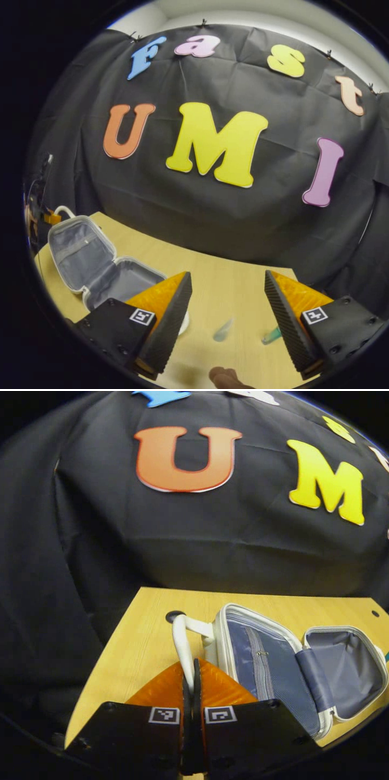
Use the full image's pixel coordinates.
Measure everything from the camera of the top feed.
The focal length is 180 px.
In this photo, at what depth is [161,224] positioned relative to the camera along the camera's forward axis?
740 mm

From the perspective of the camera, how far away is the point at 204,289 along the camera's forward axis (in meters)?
0.498

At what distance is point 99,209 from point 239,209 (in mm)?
786

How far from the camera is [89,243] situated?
1.667ft

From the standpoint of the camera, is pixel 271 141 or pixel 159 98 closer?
pixel 271 141

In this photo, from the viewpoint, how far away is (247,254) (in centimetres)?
67.7

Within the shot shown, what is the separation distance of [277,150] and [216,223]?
1.298 ft

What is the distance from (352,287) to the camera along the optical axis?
466 mm

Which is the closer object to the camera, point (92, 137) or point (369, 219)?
point (369, 219)

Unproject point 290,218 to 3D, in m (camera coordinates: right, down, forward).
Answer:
(0.371, 0.106, 0.580)

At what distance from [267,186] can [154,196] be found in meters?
0.458

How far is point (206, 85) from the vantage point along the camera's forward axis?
558mm

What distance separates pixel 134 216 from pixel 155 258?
0.269 metres

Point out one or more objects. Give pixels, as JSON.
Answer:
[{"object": "open suitcase", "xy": [69, 245]}, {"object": "teal tube", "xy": [271, 336]}]

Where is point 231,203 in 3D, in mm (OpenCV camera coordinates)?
(138, 38, 615)

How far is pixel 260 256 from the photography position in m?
0.663

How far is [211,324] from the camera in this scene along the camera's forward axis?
1.143ft

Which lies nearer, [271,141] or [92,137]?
[271,141]
